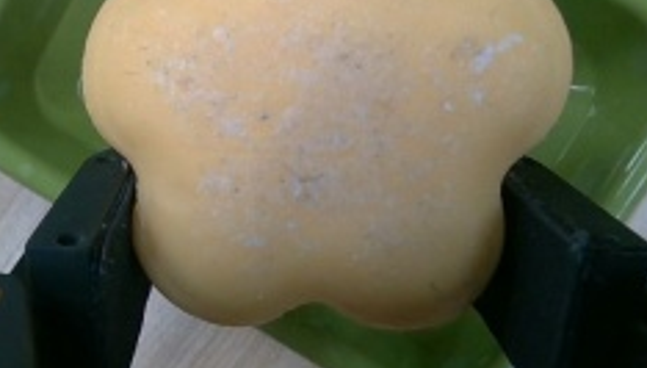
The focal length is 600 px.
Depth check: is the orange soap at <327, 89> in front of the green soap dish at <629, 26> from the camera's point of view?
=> Yep
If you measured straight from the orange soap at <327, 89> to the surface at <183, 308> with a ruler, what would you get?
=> Close to 3.2 centimeters.
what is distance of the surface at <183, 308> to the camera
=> The depth is 7.2 centimeters.
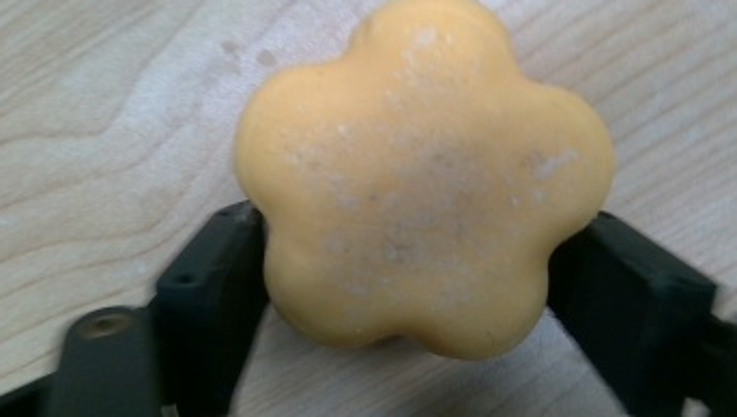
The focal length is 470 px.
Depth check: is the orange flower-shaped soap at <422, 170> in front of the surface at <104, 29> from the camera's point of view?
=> Yep
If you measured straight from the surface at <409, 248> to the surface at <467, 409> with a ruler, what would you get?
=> Close to 6.8 centimeters.
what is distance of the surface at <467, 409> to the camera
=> The depth is 11.8 centimeters.
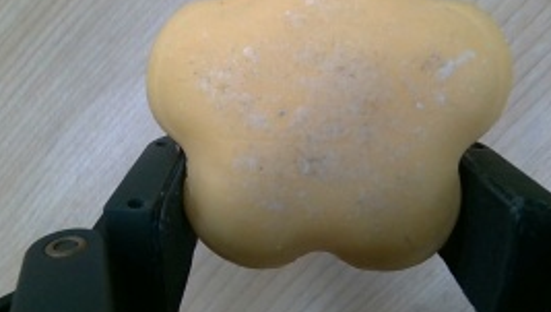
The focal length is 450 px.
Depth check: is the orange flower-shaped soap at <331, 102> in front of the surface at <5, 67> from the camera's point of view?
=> Yep
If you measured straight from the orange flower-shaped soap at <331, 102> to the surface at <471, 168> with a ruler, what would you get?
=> Close to 3.1 centimeters.
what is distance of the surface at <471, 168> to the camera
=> The depth is 7.8 centimeters.
